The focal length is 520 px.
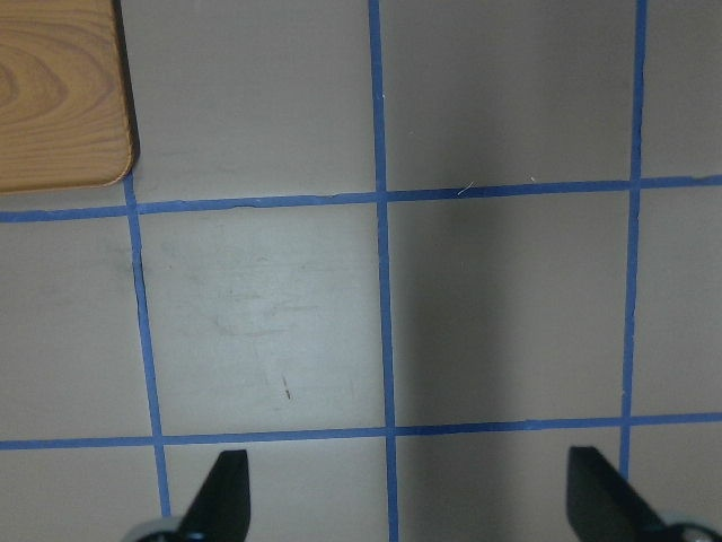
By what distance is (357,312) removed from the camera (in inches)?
20.32

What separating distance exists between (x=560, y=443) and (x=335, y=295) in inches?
10.88

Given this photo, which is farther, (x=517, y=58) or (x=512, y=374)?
(x=512, y=374)

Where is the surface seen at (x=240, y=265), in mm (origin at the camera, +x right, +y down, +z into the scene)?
(-122, -4, 510)

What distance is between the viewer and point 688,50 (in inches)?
18.69

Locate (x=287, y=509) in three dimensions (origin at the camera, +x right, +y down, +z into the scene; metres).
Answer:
(-0.083, 0.253, 0.550)

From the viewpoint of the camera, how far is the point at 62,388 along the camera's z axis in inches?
20.91

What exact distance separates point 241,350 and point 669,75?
482 mm

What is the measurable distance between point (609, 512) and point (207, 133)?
0.462 m

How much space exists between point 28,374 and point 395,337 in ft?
1.228

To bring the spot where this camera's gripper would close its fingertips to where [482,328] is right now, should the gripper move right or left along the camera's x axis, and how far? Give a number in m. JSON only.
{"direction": "right", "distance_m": 0.103}

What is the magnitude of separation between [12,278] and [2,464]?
0.201 meters

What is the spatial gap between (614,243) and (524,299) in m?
0.101

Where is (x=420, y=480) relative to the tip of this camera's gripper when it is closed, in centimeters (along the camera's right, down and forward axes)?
(4.5, 16.1, 38.3)

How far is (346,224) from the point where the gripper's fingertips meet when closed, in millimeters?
358

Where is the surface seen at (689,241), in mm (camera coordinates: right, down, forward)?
(312, -28, 502)

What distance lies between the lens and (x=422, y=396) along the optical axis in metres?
0.529

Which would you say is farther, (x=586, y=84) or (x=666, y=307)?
(x=666, y=307)

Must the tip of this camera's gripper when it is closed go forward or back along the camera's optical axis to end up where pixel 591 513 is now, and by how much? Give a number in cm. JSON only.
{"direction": "back", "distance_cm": 3.0}

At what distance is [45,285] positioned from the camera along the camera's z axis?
0.514m

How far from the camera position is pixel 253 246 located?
0.507m

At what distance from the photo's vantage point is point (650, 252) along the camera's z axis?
1.654 ft

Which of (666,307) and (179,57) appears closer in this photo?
(179,57)

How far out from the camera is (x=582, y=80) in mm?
480

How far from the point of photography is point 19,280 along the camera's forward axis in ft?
1.686
